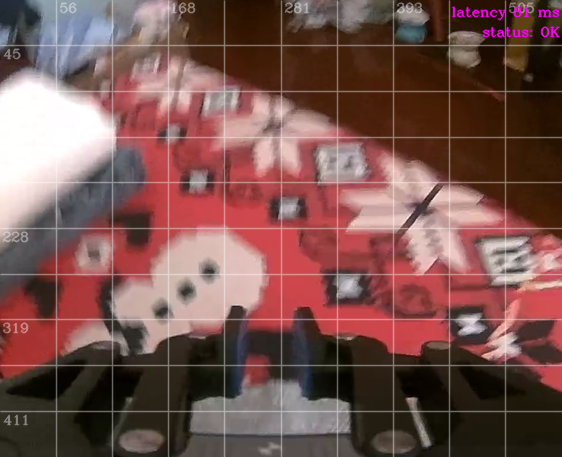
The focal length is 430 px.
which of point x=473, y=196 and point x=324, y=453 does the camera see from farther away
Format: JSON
{"answer": "point x=473, y=196"}

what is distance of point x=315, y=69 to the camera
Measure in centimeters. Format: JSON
{"answer_cm": 143.1}

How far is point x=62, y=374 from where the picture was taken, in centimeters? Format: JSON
{"answer_cm": 7.1}

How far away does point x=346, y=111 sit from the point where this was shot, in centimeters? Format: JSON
{"answer_cm": 124.8}

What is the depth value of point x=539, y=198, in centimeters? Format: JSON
{"answer_cm": 92.4}

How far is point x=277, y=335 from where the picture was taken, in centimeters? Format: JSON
{"answer_cm": 21.2}

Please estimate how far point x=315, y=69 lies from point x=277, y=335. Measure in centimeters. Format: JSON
{"answer_cm": 137.0}

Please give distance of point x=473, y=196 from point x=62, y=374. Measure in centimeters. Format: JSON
{"answer_cm": 25.6}

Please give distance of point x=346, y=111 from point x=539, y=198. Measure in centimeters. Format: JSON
{"answer_cm": 62.0}

